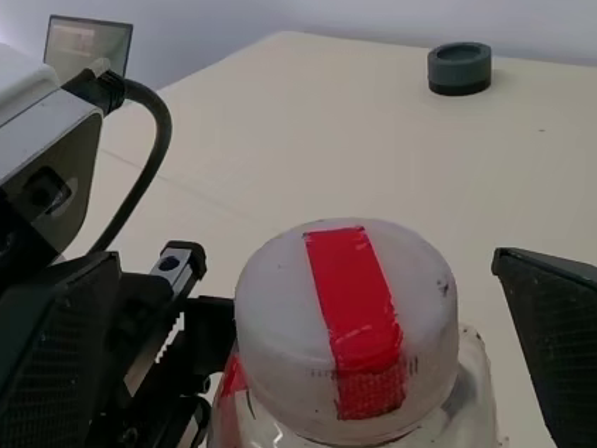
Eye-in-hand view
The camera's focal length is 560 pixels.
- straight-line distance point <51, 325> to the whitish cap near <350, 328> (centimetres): 4.3
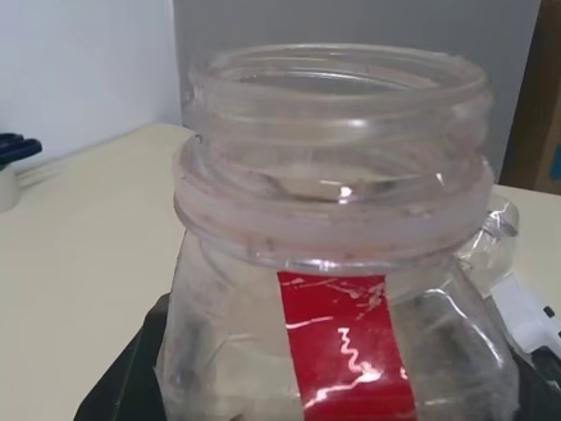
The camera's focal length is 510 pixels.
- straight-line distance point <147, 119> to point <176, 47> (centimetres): 13.7
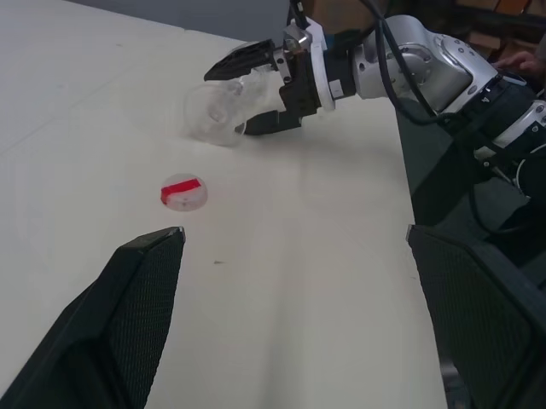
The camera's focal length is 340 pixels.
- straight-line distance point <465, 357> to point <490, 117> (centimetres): 28.5
